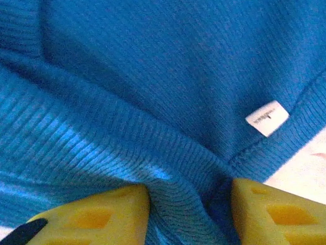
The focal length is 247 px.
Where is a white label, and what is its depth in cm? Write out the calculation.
Pixel: (268, 117)
Edge pixels: (255, 129), (280, 104)
Apparent size = √((280 − 255)² + (129 − 104)²) = 35 px
Physical size ≈ 1.3 cm
Distance = focal length × physical size / apparent size = 247 × 1.3 / 35 = 9.2 cm
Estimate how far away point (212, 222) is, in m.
0.087
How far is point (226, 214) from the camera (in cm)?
9.3
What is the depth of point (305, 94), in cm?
9.2
